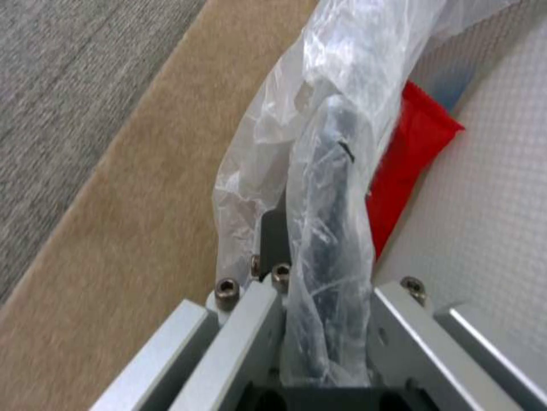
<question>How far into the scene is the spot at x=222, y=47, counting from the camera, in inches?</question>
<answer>18.4 in from the camera.</answer>
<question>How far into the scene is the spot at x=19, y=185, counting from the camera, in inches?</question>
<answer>12.4 in from the camera.</answer>
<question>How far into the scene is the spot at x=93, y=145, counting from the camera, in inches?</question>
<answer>13.9 in from the camera.</answer>
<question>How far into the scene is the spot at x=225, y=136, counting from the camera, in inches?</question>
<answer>16.2 in from the camera.</answer>
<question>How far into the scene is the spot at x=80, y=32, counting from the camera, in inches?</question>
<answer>15.8 in from the camera.</answer>
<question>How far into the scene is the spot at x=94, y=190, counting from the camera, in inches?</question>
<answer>13.0 in from the camera.</answer>
